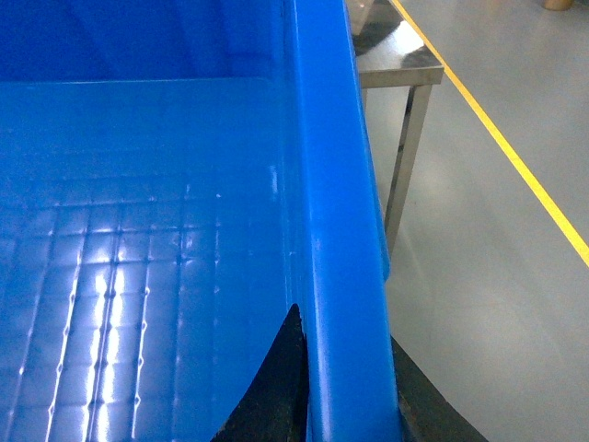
How much distance separates the camera from the surface at 265,169 in mm? Roughly is fine. -> Approx. 268 mm
Tell me which of the surface at 353,214 and the surface at 155,203 is more distant from the lens. -> The surface at 155,203
Which of the two, the surface at 302,58 or the surface at 258,239, is further from the camera? -> The surface at 258,239
For the log: distance between the surface at 31,224 and the surface at 155,203 in mm? Roughly is fine. -> Approx. 82 mm
How far is it from the surface at 302,58 over to the surface at 353,214 in mm? Roughly is fine. -> Approx. 46 mm
